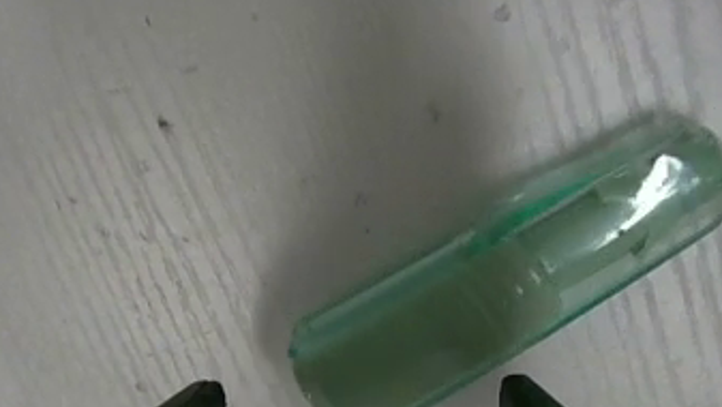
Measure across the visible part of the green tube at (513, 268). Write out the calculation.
Physical size ≈ 2.4 cm
Opposite edges: (483, 219), (551, 330)
Size in the image = √((551 - 483)² + (330 - 219)²) = 130 px
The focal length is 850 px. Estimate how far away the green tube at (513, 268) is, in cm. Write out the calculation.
Depth = focal length × physical size / size in the image = 850 × 2.4 / 130 = 15.7 cm
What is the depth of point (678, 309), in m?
0.160
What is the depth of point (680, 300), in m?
0.159
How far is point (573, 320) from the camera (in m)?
0.160
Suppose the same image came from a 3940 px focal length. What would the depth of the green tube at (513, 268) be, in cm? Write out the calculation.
Depth = focal length × physical size / size in the image = 3940 × 2.4 / 130 = 72.7 cm
